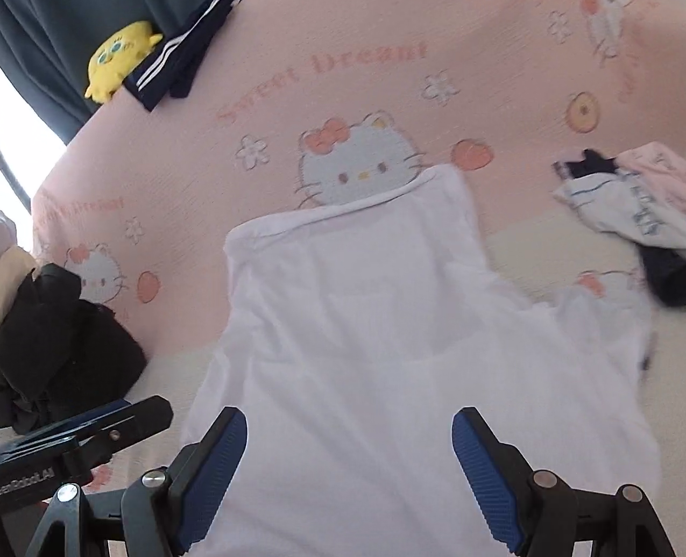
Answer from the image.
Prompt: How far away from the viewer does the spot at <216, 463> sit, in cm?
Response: 8.0 cm

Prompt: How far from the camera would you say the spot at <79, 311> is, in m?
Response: 0.388 m

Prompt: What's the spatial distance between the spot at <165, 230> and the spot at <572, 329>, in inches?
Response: 24.7 in

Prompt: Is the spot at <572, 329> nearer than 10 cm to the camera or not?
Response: No

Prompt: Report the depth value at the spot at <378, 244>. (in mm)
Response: 376 mm

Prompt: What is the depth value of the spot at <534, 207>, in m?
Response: 0.338 m

